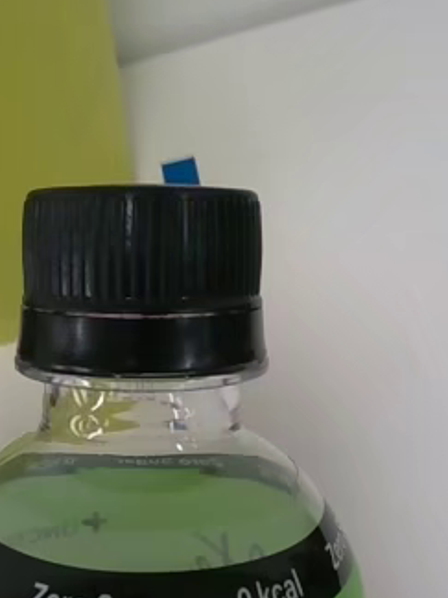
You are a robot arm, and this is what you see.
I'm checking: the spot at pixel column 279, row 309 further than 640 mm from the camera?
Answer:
No
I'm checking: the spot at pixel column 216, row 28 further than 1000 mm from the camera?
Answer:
No
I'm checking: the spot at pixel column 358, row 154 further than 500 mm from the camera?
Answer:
No
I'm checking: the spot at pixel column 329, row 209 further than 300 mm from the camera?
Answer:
Yes
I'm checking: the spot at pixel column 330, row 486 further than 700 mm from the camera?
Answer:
No
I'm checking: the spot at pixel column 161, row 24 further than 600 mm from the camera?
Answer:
No
